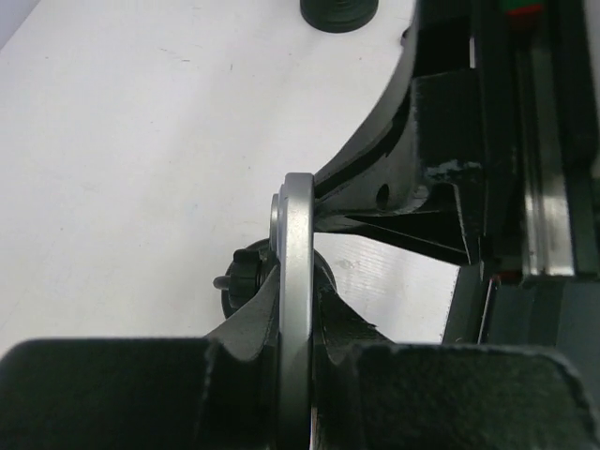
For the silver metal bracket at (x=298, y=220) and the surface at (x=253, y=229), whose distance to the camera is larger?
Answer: The surface at (x=253, y=229)
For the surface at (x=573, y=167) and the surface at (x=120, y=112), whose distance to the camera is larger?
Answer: The surface at (x=120, y=112)
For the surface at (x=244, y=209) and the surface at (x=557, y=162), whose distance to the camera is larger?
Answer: The surface at (x=244, y=209)
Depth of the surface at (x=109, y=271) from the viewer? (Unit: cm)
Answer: Approx. 40.8 cm
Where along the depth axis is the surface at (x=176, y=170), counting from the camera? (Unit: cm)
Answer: Approx. 44.0 cm
